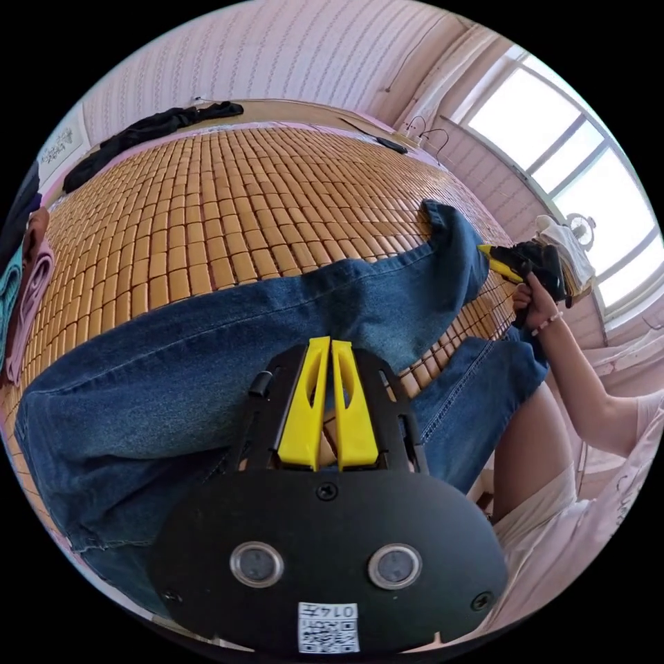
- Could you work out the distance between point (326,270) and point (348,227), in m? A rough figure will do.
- around 0.12 meters
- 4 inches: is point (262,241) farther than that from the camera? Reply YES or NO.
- YES
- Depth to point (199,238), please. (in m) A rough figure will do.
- around 0.19 meters
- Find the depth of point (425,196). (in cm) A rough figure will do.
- around 45 centimeters
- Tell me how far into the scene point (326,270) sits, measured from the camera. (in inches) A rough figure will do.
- around 8 inches
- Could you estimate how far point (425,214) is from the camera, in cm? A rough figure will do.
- around 39 centimeters
